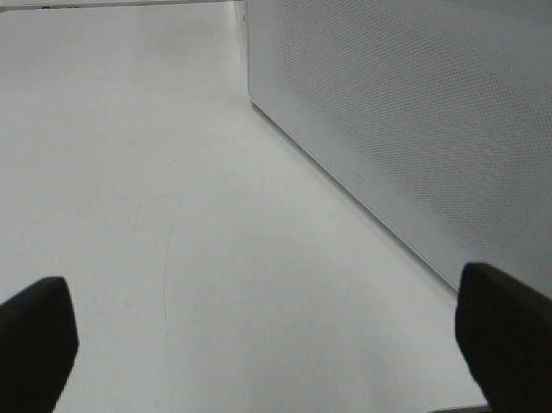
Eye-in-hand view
what is distance of the point at [342, 75] to the camera
In centimetres, please. Reply in plain English.
The point at [342, 75] sits about 38.7 centimeters away.
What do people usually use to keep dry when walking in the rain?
An umbrella or a raincoat
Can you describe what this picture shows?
A pale, smooth surface with faint marks lies below an upright grey panel covered in tiny dots, and two dark gripper fingers poke in from the sides.
What's the depth to the point at [426, 111] in centimetres? Reply in plain English.
The camera is 33.0 centimeters from the point at [426, 111].
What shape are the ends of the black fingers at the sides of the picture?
Blunt with rounded corners
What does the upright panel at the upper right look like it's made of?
It looks like perforated metal, though it could be plastic.
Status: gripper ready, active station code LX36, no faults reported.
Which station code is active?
The active station code is LX36.
